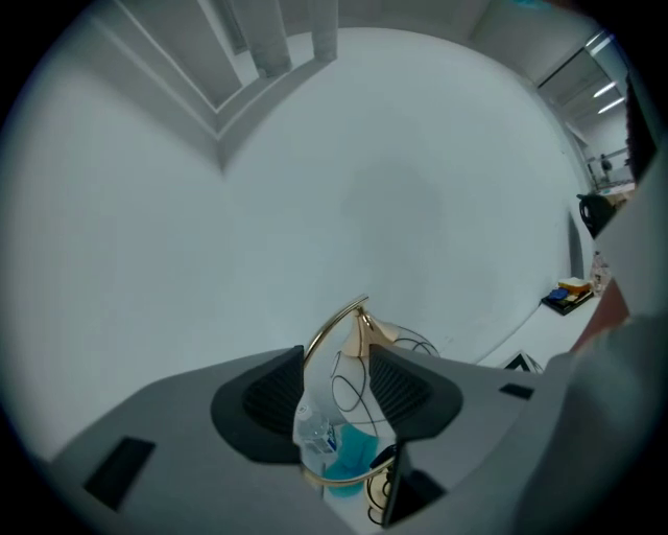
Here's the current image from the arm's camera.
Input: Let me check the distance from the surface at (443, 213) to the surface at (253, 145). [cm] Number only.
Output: 56.6
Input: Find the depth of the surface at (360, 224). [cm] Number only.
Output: 36.2
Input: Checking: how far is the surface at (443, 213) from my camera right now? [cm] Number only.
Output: 35.5
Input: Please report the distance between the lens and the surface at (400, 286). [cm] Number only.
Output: 36.4
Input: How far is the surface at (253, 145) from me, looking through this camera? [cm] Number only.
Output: 36.3
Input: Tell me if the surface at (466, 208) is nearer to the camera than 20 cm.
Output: Nope.
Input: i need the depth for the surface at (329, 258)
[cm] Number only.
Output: 36.6
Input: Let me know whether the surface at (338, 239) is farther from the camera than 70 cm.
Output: Nope.
